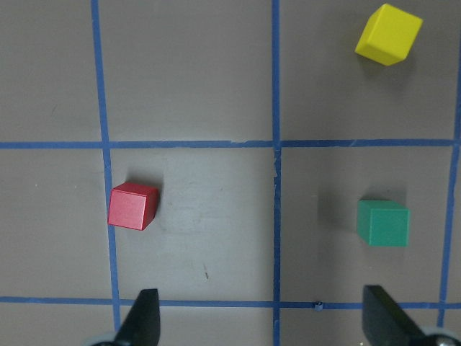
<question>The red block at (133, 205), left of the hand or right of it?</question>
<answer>Left, as far as I can tell.</answer>
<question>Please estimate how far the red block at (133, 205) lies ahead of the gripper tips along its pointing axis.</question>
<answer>26.8 centimeters forward.</answer>
